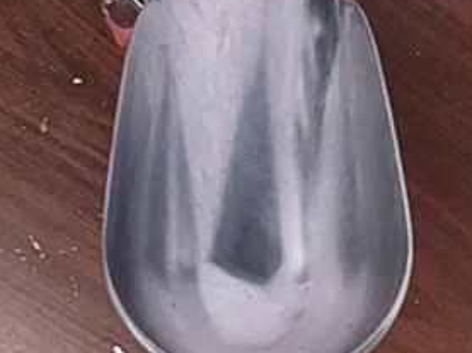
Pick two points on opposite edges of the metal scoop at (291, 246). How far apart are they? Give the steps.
True size ~ 5.9 cm
Edges: (104, 246), (409, 246)
Size in the image = 409 - 104 = 305 px
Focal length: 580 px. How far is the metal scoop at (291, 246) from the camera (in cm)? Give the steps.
Depth = focal length * true size / size in the image = 580 * 5.9 / 305 = 11.2 cm
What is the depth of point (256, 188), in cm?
11.5
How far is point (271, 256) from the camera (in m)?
0.110
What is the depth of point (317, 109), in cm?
12.5
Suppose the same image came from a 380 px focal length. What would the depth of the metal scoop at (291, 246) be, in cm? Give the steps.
Depth = focal length * true size / size in the image = 380 * 5.9 / 305 = 7.4 cm
